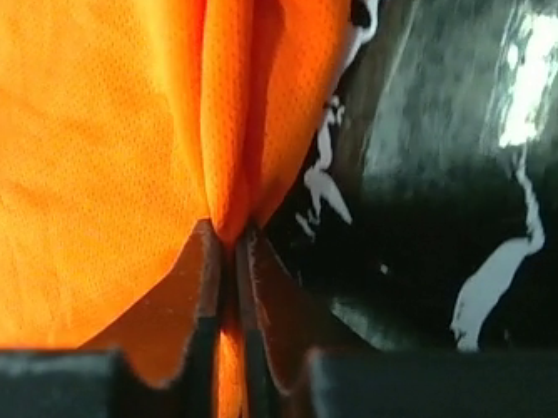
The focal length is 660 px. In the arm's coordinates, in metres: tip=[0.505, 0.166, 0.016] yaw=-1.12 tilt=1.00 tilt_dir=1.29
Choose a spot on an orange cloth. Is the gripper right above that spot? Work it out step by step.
Orange cloth: pixel (102, 76)
Going straight down, the gripper lands at: (250, 227)
Gap right in the image ≈ -0.052 m
Gap up in the image ≈ 0.030 m
Image right, in the arm's axes = (cos(yaw), sin(yaw)) = (cos(-1.12), sin(-1.12)) = (0.436, -0.900)
Image up, in the arm's axes = (-sin(yaw), cos(yaw)) = (0.900, 0.436)
Move = gap right × image right + gap up × image up = -0.052 × (0.436, -0.900) + 0.030 × (0.900, 0.436) = (0.004, 0.060) m
Goal = tip + move = (0.505, 0.166) + (0.004, 0.060) = (0.509, 0.226) m
Length of the move = √(0.004² + 0.060²) = 0.060 m
Lined up (within 0.02 m)? 0.060 ≥ 0.02, so no
